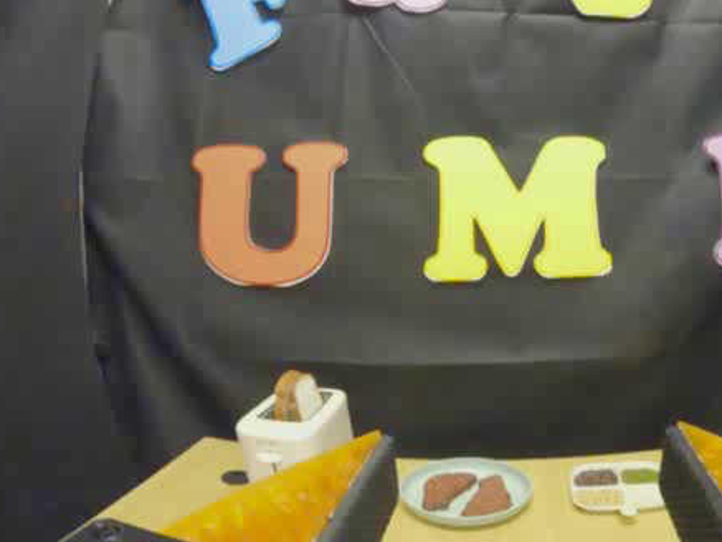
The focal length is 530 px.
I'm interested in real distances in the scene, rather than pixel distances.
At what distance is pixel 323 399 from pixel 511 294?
1.319ft

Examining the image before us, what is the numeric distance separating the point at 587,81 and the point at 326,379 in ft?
2.708

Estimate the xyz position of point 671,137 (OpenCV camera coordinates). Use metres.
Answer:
(0.575, -0.286, 0.847)

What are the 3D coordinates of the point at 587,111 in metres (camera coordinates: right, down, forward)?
(0.415, -0.345, 0.891)

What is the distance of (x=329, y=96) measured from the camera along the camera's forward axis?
3.245 ft

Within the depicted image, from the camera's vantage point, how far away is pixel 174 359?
107.2 cm

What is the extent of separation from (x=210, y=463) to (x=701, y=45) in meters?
1.364

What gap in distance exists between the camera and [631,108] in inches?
34.25

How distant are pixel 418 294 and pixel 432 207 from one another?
0.185 meters

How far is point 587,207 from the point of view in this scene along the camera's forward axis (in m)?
0.901

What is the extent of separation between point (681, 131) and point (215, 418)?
116.2 cm

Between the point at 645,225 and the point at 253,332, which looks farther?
the point at 253,332

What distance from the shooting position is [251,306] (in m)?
1.033

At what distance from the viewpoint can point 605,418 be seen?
0.911 meters

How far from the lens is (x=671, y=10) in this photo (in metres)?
0.828

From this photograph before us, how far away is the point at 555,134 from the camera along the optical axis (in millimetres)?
908

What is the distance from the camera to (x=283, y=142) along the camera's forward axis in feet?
3.316

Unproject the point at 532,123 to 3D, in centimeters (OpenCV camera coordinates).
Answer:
(31.1, -31.5, 91.5)

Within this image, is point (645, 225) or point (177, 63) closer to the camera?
point (645, 225)

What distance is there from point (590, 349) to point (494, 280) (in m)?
0.233
